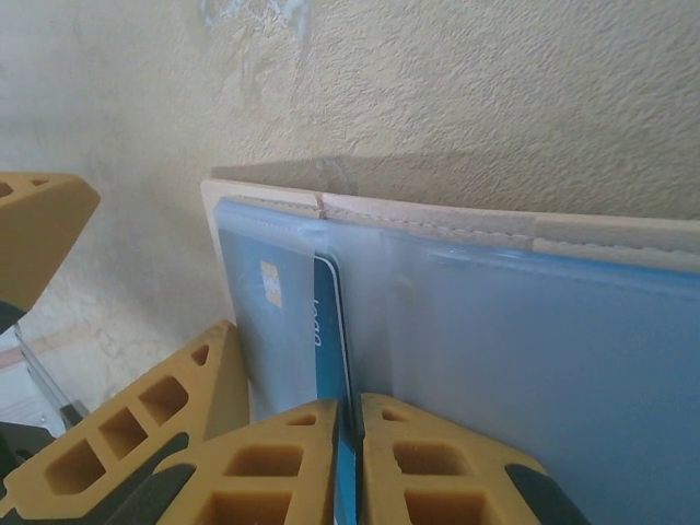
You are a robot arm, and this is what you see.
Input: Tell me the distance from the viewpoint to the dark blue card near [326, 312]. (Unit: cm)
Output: 9.9 centimeters
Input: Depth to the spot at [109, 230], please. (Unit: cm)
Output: 20.9 centimeters
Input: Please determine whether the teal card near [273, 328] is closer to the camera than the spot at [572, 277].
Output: no
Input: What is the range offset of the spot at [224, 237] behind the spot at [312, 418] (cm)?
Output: 4.0 centimeters
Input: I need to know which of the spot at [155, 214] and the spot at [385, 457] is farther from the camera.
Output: the spot at [155, 214]
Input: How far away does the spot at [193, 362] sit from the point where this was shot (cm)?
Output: 11.8 centimeters
